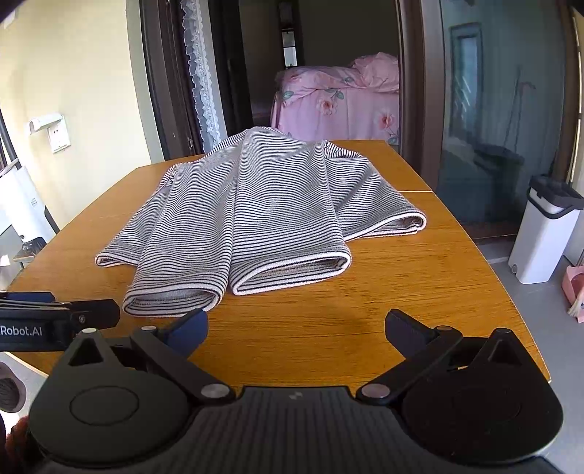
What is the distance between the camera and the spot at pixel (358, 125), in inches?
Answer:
Looks like 49.2 inches.
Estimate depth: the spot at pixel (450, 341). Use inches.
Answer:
Maybe 3.1 inches.
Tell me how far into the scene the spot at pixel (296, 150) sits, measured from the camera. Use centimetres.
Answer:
Close to 38.7 centimetres.
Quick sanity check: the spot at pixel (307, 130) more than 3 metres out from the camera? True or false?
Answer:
false
